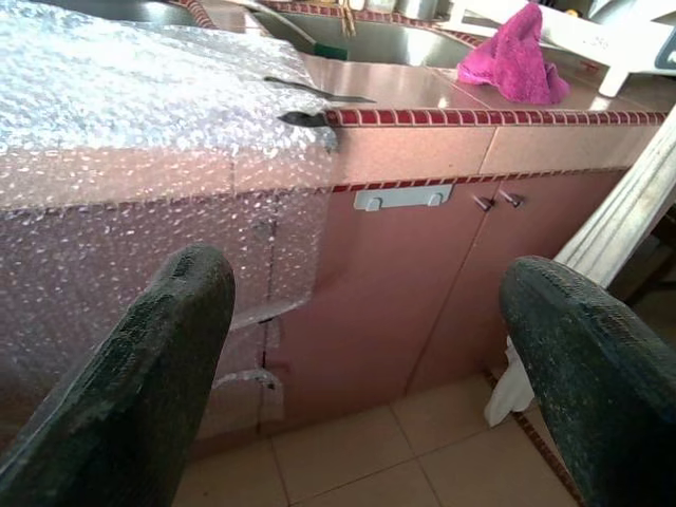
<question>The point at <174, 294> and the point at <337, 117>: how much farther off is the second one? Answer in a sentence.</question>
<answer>The point at <337, 117> is farther by 323mm.</answer>
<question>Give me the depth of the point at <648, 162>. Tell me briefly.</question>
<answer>Maybe 615mm.</answer>
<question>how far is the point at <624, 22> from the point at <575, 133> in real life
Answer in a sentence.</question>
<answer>It comes to 174mm.</answer>
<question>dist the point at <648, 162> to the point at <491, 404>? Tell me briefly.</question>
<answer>About 608mm.</answer>
